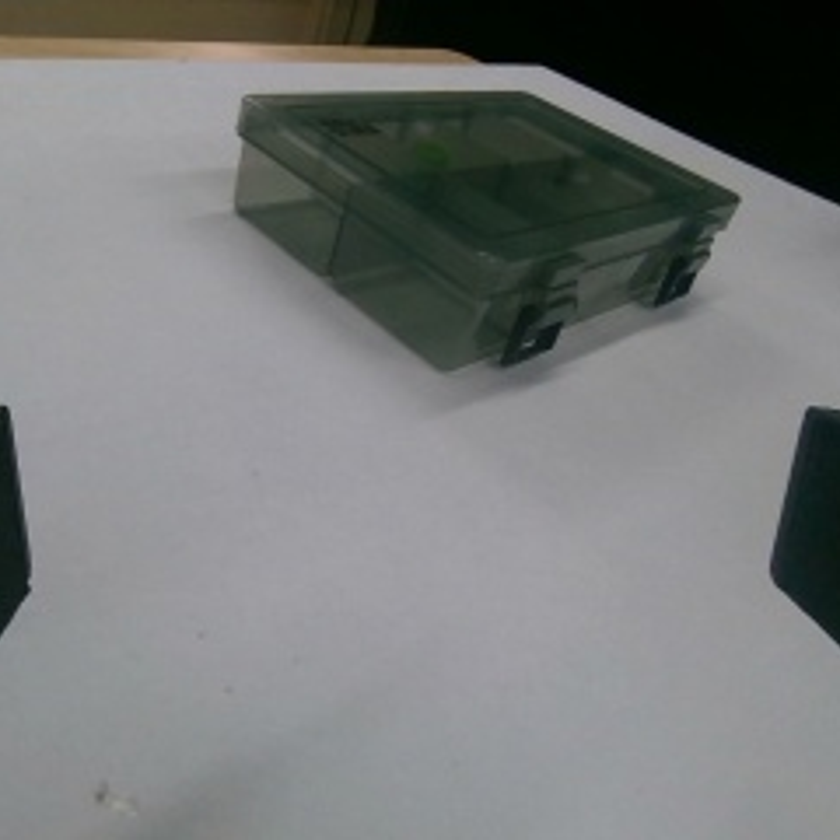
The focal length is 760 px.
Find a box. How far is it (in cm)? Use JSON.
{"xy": [372, 190], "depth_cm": 26.2}
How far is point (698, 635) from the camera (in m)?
0.197
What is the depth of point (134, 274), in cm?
26.7
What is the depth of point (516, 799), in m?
0.151
